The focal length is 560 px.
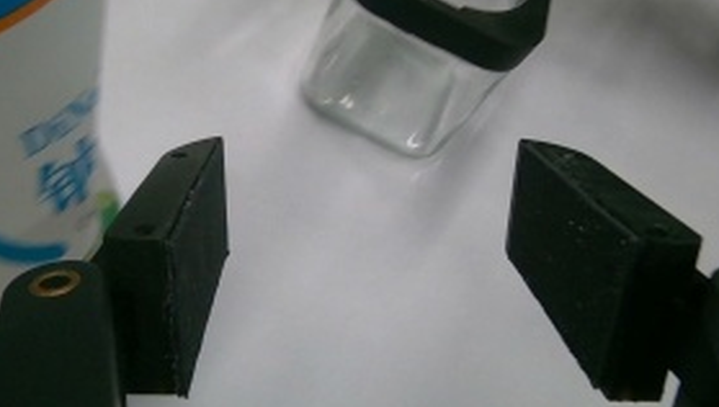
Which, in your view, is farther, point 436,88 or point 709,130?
point 709,130

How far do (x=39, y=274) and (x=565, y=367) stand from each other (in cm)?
21.4

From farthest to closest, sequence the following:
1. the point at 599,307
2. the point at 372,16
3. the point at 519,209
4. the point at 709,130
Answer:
the point at 709,130, the point at 372,16, the point at 519,209, the point at 599,307

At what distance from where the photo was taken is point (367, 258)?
0.744 feet

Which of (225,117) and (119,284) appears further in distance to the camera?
(225,117)

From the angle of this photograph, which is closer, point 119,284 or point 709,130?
point 119,284

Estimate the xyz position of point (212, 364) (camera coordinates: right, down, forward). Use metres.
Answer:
(-0.050, 0.054, 0.188)

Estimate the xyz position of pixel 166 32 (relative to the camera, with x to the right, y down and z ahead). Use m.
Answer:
(-0.088, -0.078, 0.243)

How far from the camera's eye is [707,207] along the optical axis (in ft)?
1.016

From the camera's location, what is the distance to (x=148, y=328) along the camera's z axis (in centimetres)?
7.3

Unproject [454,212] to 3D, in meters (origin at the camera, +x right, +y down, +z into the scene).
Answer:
(0.042, 0.004, 0.252)

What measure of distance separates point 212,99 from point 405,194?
0.094 meters

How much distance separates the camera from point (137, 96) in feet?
0.735

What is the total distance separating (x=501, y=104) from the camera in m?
0.295

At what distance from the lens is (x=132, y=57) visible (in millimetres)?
232

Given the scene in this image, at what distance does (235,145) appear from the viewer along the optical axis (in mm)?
229

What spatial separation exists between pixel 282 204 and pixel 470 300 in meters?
0.086

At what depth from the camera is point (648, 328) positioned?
0.080 m

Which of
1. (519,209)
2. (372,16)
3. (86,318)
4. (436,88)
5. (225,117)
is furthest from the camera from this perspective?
(225,117)

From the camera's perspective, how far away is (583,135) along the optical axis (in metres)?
0.304

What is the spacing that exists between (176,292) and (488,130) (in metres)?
0.231

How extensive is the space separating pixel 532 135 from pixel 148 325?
25.2 centimetres

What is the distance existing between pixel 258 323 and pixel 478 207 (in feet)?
0.374
